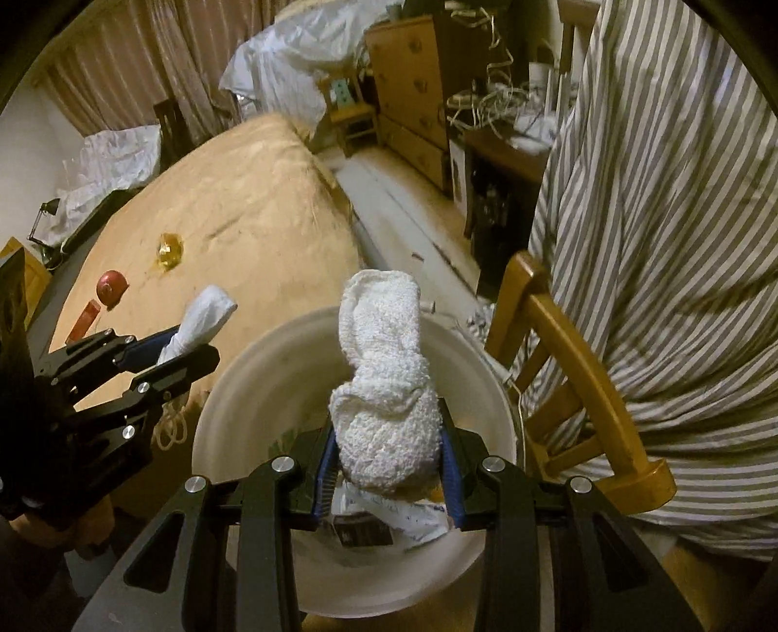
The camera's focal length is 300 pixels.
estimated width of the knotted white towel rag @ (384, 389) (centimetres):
3.6
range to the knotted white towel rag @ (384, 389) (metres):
0.097
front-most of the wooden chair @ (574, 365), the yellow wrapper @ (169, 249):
wooden chair
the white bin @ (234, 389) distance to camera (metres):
0.247
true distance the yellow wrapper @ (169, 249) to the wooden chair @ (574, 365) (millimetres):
633
